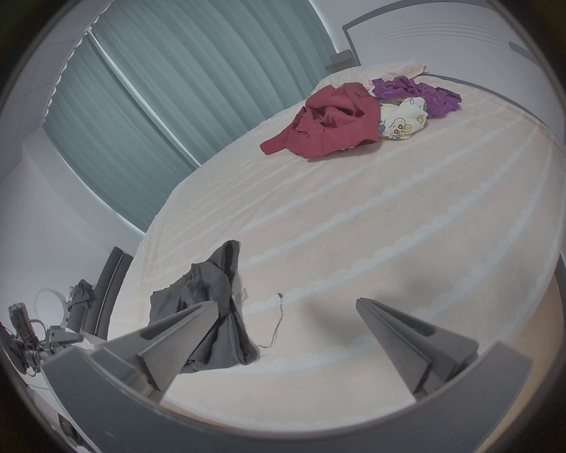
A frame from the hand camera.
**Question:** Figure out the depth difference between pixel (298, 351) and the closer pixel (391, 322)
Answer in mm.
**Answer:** Something like 77 millimeters.

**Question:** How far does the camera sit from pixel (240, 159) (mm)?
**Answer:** It's about 643 millimeters away.

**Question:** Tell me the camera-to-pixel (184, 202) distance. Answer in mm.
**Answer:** Pixel (184, 202) sits about 710 millimeters away.

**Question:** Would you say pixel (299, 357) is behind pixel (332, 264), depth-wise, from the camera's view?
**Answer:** nope

